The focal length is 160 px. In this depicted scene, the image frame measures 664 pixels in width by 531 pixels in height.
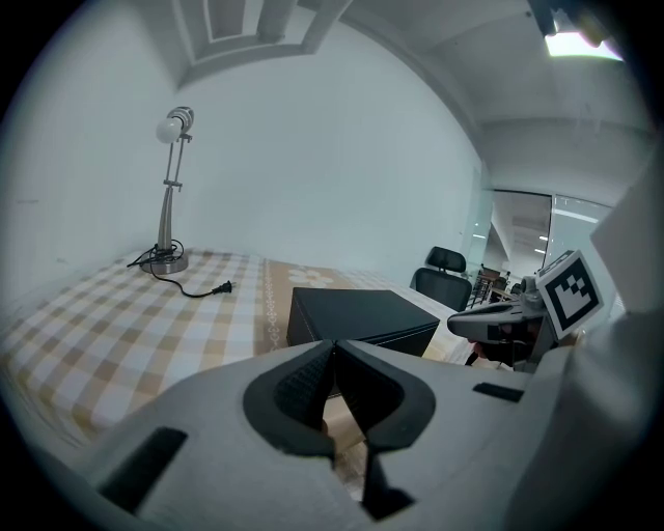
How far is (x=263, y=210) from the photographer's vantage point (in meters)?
0.586

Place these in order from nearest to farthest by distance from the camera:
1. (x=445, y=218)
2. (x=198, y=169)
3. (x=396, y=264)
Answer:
(x=198, y=169) → (x=396, y=264) → (x=445, y=218)

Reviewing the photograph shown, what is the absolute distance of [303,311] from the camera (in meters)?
0.170

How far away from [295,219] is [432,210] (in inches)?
40.65

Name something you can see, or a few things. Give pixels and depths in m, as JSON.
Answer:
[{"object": "box", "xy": [358, 314], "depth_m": 0.184}]

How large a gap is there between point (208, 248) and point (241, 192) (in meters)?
0.256

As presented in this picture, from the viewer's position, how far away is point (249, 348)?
19.9 centimetres

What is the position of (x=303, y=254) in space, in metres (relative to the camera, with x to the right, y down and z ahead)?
(-0.132, -0.055, 0.716)

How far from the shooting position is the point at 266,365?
65 millimetres

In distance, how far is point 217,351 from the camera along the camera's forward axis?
0.173 m

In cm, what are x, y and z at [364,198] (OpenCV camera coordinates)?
(17.0, -35.5, 76.9)

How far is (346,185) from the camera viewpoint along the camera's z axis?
0.704 meters

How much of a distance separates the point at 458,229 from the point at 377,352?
5.969 feet

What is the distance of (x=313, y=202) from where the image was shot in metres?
0.666

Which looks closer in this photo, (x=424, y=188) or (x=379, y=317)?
(x=379, y=317)

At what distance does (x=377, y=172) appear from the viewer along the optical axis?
0.754 meters

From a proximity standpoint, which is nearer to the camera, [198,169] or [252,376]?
[252,376]

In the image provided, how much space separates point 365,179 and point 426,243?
0.734m
